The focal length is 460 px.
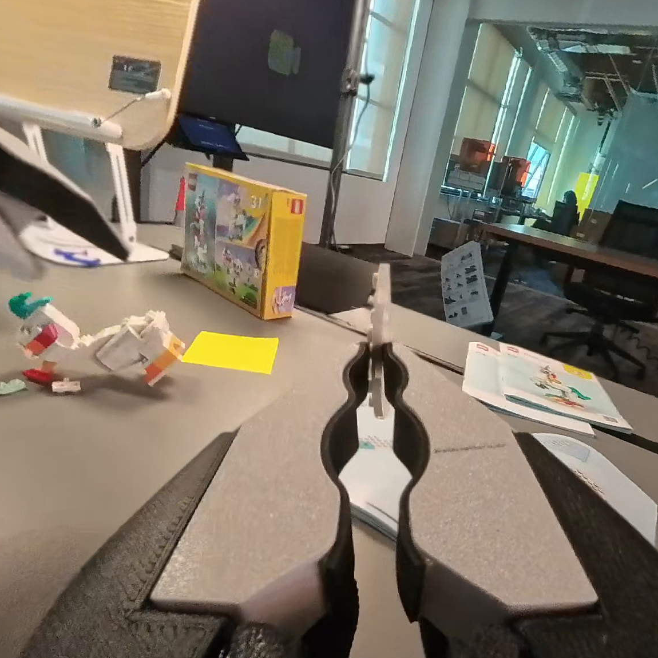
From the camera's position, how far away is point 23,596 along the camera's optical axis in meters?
0.186

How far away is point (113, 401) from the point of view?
1.104 ft

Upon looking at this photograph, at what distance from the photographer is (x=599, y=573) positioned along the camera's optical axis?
6.0 cm

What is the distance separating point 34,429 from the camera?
292mm

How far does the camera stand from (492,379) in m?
0.473

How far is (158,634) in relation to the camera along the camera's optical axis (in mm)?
59

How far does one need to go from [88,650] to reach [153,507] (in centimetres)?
2.4

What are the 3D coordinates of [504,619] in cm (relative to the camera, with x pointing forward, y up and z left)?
(5.6, -4.0, -2.4)

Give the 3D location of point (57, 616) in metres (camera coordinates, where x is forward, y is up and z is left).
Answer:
(0.062, -0.040, 0.037)

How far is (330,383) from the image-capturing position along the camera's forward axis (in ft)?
0.365

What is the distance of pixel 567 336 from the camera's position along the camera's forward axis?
2867 mm

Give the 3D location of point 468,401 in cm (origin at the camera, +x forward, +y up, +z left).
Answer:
(10.1, -1.8, -3.3)

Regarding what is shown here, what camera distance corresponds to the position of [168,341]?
36.8 centimetres
